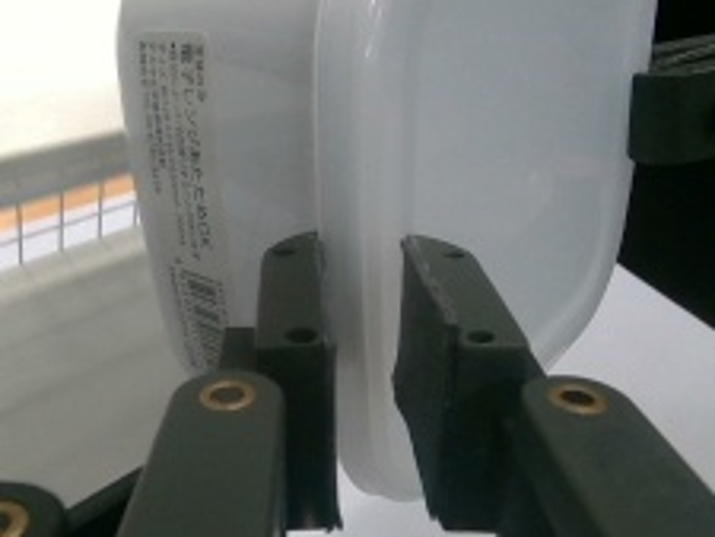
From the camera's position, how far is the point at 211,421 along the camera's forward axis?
7.0 centimetres

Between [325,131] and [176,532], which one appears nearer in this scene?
[176,532]

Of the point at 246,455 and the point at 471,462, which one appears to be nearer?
the point at 246,455

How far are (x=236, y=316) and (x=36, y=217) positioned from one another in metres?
0.31

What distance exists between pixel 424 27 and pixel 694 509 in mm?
91

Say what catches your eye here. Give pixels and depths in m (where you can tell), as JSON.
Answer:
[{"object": "printed label", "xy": [185, 182]}, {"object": "lid flange", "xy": [367, 392], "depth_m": 0.126}]

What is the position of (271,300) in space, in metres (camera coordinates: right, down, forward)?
(-0.012, 0.004, 0.094)

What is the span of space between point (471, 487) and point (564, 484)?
2.6 cm

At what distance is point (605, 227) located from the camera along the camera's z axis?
0.662 ft

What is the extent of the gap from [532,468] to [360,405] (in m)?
0.06

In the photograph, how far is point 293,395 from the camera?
0.08 m

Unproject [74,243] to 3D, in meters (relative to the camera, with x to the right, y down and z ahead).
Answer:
(-0.171, -0.015, 0.409)

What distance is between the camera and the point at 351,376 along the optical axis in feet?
0.41

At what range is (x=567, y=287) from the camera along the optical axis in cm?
20.0

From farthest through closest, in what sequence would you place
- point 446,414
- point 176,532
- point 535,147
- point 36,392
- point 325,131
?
1. point 36,392
2. point 535,147
3. point 325,131
4. point 446,414
5. point 176,532

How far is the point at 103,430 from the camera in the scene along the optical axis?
0.32m

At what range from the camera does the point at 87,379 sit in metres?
0.34

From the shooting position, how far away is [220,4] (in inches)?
5.48
